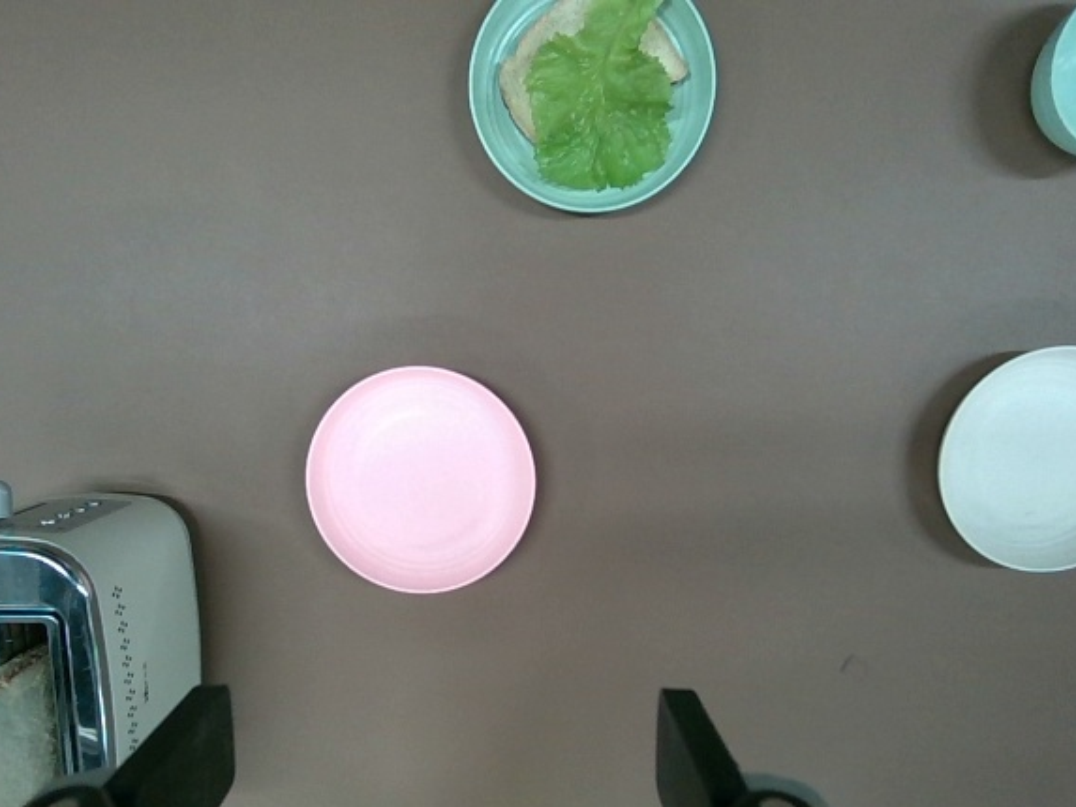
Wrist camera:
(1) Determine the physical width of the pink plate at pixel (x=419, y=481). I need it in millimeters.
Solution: Approximately 202 mm
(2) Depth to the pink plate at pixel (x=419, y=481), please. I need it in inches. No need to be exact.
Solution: Approximately 26 in
